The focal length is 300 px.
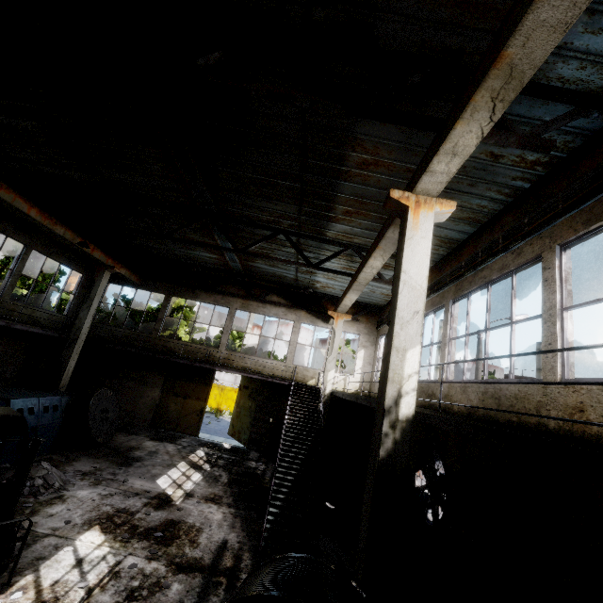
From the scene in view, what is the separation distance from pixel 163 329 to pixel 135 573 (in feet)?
59.4

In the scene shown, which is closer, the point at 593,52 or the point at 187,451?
the point at 593,52

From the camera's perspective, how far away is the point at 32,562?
5.48 m

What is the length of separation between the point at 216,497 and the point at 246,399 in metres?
8.90

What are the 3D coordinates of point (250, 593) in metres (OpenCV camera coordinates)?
(-0.51, 2.91, 3.01)

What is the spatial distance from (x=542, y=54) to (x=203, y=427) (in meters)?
24.2

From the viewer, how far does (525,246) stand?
22.3ft

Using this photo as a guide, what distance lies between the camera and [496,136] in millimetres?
4672

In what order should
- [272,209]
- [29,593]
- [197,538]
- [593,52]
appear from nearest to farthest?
[593,52], [29,593], [197,538], [272,209]

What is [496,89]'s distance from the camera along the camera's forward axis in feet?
11.7

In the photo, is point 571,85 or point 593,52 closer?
point 593,52

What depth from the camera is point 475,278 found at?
8.61 metres

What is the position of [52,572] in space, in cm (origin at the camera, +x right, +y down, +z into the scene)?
(-441, 479, 534)

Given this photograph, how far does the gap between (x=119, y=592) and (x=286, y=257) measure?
1202 centimetres

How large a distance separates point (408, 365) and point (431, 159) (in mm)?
3312

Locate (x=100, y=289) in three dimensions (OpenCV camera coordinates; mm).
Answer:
(-10242, -600, 15352)

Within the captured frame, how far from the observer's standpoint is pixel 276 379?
1533 cm

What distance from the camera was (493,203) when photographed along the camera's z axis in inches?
312

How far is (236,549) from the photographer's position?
23.5 feet

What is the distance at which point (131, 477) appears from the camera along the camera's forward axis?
9938mm

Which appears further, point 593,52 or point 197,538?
point 197,538

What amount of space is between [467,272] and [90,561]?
1116cm

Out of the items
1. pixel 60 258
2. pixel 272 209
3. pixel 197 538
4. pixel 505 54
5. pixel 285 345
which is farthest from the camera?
pixel 285 345
